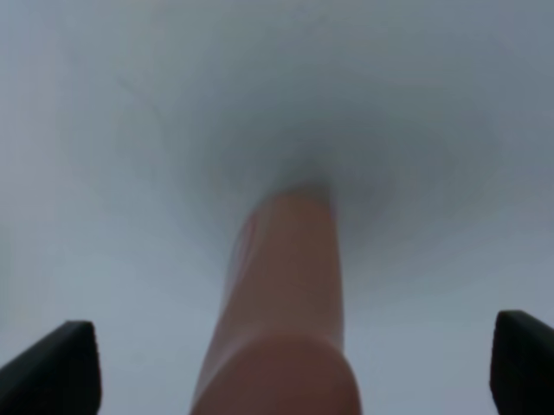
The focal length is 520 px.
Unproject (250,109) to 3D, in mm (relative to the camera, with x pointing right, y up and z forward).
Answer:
(-7, 31, 158)

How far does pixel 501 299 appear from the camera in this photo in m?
0.177

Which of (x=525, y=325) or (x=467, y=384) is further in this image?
(x=467, y=384)

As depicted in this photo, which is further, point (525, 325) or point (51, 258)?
point (51, 258)

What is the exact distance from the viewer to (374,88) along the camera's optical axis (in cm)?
15.5

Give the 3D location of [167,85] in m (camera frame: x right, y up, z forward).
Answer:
(-0.032, 0.038, 0.157)

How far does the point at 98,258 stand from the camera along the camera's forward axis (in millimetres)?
179

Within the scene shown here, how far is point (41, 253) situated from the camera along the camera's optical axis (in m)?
0.179

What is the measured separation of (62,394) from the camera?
10.2 centimetres

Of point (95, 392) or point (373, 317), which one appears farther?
point (373, 317)

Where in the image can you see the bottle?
[286,302]

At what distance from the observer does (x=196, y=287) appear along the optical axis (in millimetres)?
181

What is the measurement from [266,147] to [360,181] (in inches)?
1.24

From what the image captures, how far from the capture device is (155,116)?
0.524 feet

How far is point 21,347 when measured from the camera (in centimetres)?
19.1

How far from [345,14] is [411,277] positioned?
0.283ft

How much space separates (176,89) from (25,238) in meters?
0.074

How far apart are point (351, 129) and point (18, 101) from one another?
10.2cm
